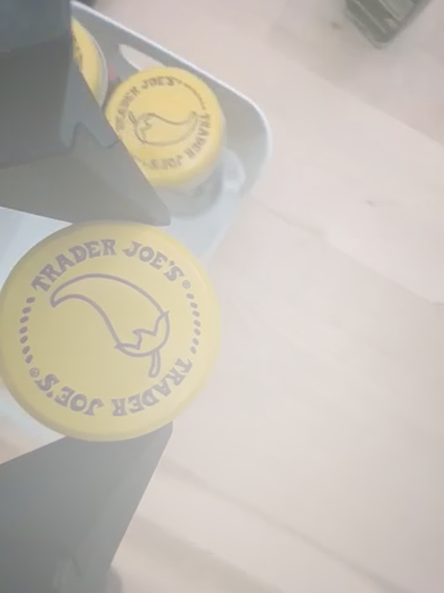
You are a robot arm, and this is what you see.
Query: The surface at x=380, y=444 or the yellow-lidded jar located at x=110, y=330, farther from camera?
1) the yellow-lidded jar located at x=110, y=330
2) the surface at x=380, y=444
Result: 2
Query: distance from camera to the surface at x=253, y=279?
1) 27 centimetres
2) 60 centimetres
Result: 1
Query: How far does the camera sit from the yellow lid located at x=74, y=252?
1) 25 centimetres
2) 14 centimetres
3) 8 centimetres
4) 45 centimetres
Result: 3
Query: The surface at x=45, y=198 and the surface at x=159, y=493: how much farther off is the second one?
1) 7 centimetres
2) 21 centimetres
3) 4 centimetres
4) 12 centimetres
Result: 2
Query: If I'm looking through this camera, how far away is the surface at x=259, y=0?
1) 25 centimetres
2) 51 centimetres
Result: 1
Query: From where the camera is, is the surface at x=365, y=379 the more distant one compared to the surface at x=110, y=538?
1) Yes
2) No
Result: 1
